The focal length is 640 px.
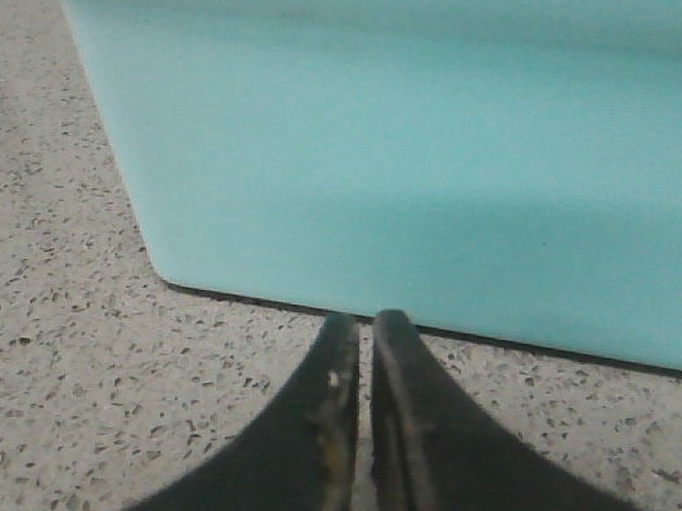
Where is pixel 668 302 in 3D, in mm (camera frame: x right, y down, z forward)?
(77, 11, 152)

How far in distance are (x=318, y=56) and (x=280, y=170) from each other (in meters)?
0.032

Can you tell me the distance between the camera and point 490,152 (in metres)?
0.134

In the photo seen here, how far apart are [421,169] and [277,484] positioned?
0.092m

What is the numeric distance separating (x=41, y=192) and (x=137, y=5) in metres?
0.129

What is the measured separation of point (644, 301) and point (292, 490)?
0.394 ft

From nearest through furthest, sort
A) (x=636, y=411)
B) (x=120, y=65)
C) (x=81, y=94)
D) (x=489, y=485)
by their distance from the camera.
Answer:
1. (x=489, y=485)
2. (x=120, y=65)
3. (x=636, y=411)
4. (x=81, y=94)

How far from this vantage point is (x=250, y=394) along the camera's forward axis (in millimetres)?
169

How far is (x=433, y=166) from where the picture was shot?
0.460 ft

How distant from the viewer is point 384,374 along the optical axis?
0.090 metres

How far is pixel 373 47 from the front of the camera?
0.124 meters

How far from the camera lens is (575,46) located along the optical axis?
0.115 m

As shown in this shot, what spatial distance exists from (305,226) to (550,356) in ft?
0.250

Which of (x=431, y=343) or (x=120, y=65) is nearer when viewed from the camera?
(x=120, y=65)

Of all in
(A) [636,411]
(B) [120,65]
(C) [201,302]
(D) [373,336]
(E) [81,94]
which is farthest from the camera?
(E) [81,94]

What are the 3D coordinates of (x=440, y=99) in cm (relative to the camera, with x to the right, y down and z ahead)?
(2.0, -3.2, 12.8)

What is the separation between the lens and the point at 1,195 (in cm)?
23.7

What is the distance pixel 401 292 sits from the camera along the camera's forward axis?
17.0 centimetres

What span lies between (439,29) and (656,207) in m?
0.060

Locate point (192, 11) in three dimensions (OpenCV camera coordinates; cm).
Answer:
(-3.0, -4.9, 12.8)

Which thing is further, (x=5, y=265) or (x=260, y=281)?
(x=5, y=265)

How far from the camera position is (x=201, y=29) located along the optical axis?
13.1cm

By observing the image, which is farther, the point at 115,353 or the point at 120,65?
the point at 115,353
